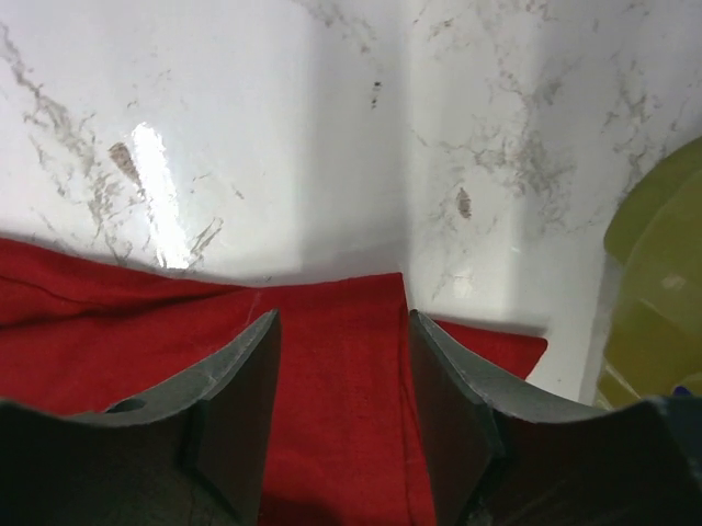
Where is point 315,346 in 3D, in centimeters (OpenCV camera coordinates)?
(-1.5, 3.6, 18.6)

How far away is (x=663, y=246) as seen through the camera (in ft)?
0.470

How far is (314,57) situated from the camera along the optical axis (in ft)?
0.475

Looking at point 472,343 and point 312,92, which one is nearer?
point 312,92

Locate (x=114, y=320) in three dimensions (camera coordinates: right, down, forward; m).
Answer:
(-0.094, 0.023, 0.171)

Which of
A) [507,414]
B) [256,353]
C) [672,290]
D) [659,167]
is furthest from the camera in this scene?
[659,167]

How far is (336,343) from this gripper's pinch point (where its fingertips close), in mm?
40

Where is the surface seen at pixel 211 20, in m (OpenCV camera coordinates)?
(-0.045, -0.079, 0.138)

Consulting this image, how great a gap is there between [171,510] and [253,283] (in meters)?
0.118

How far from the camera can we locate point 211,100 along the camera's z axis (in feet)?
0.484

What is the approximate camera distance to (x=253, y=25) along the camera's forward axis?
0.140 metres

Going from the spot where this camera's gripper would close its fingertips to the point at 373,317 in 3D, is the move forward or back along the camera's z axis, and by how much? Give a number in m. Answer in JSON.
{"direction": "forward", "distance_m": 0.035}

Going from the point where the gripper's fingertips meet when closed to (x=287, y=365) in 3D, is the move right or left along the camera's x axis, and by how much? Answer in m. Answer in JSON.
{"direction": "left", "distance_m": 0.025}

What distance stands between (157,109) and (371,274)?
0.332ft

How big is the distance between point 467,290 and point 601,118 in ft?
0.278

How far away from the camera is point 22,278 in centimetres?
16.1

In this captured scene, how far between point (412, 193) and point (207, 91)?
83 mm

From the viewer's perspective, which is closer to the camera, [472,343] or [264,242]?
[264,242]

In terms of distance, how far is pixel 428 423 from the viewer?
0.117 meters

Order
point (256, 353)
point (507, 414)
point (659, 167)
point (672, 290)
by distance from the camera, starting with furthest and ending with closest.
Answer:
point (659, 167)
point (672, 290)
point (256, 353)
point (507, 414)

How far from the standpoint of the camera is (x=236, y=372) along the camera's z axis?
94 mm

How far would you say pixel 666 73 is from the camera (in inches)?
6.18

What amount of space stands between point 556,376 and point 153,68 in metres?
0.220

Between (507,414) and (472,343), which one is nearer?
(507,414)

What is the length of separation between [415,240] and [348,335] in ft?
0.164

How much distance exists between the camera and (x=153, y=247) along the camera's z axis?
167 mm

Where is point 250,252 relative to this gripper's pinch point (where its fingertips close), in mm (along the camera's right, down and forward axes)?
(-37, -25, 23)
